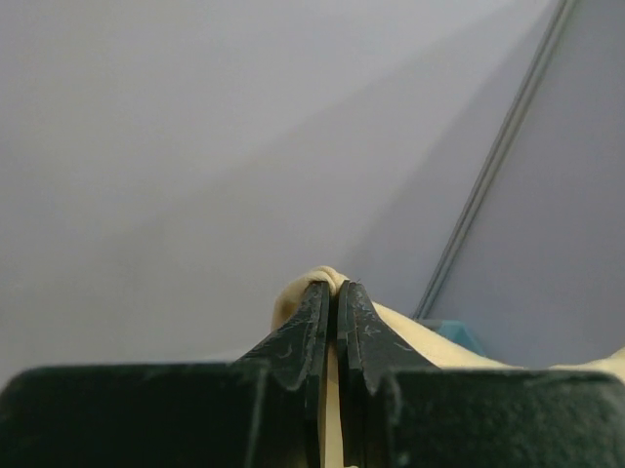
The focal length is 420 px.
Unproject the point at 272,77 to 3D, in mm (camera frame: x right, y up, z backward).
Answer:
(-58, 236, -639)

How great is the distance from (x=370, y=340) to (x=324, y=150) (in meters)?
0.689

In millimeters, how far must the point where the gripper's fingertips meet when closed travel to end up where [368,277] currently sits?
884

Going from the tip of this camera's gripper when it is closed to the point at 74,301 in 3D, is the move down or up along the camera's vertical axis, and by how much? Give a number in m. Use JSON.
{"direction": "down", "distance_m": 0.089}

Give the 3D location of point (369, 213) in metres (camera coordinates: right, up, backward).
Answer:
(0.124, 0.045, -0.897)

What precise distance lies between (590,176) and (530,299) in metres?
0.298

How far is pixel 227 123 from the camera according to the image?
0.647 metres

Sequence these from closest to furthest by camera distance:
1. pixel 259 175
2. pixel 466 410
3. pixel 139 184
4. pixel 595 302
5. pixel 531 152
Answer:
pixel 466 410
pixel 139 184
pixel 259 175
pixel 595 302
pixel 531 152

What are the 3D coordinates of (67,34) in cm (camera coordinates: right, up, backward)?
(-28.1, 23.0, -50.6)

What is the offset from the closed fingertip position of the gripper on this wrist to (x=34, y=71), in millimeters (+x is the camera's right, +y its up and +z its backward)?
(-332, 209, -364)

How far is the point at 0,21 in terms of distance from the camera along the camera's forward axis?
1.564ft

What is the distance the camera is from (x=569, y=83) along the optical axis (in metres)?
0.815

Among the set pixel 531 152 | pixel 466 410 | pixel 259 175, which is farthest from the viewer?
pixel 531 152

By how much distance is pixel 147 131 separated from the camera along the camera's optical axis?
0.604 m

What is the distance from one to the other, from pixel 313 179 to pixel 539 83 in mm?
545

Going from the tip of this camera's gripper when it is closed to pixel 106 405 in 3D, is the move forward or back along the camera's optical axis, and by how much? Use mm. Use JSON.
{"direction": "back", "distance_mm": 116}

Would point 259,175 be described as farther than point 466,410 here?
Yes

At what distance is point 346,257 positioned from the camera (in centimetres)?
94.2

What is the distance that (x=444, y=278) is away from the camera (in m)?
1.132

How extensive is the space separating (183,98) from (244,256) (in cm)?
31.7

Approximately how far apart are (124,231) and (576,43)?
0.911 metres

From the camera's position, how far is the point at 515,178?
3.063ft

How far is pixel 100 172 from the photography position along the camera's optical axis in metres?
0.607

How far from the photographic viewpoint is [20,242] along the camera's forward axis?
2.013 ft

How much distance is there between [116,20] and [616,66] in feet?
2.733

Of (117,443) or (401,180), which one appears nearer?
(117,443)

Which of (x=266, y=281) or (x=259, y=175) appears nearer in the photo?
(x=259, y=175)
